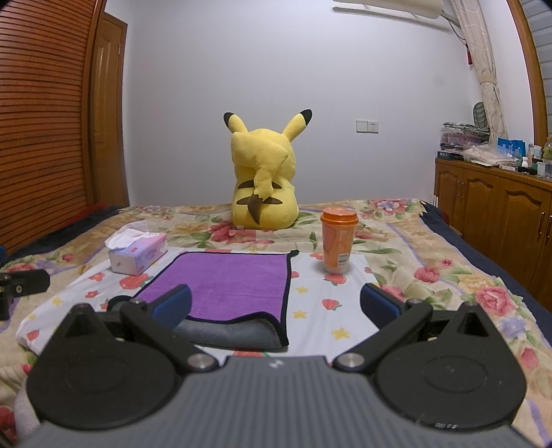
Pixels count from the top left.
From the camera, point [300, 135] is more distant than point [131, 285] by 1.3 m.
Taking depth into account, point [110, 379] and point [377, 138] are 2.0 m apart.
From where the picture was taken, point [98, 146] is about 1.5 m away.
Measured point to point, point [282, 76] and point [131, 285] are 1.7 m apart.
The distance from point [98, 146] to point [366, 113] is 2.0 m.
Point [366, 113] has a depth from the camera of 1.7 m.
The estimated depth of point [377, 138] from the camera is 1.7 m.
The estimated depth of point [282, 76] from the camera is 1.6 m.
